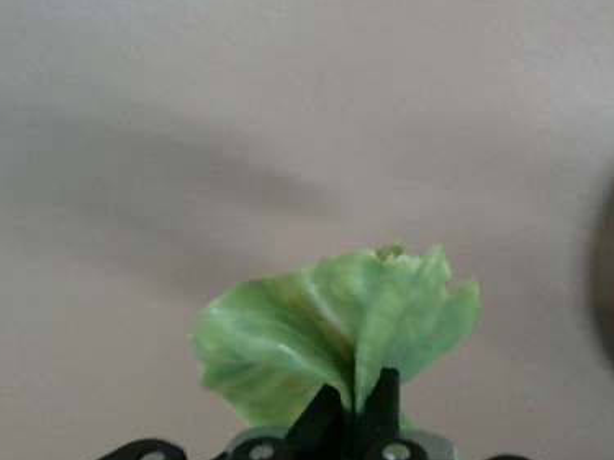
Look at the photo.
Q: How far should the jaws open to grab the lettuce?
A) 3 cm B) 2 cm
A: A)
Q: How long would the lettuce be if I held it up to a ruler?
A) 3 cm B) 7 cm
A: B)
